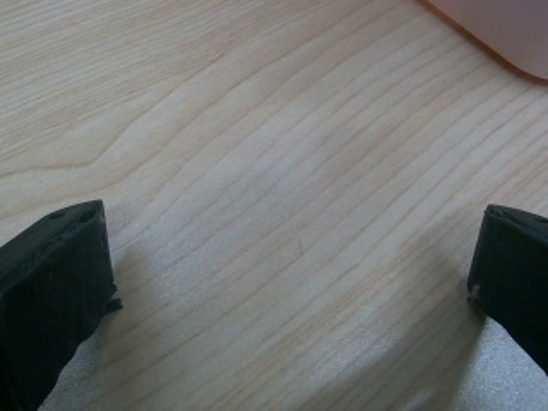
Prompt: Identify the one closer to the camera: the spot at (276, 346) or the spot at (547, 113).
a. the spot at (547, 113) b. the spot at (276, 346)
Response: b.

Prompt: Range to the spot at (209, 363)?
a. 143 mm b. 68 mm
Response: b.

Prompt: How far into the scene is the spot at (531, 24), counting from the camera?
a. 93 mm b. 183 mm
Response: a.

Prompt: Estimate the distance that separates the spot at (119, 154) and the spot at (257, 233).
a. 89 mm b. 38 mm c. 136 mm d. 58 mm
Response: b.

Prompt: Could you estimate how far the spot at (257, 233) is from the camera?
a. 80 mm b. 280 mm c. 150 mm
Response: a.

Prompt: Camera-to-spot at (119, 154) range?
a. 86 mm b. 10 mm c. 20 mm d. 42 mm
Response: a.

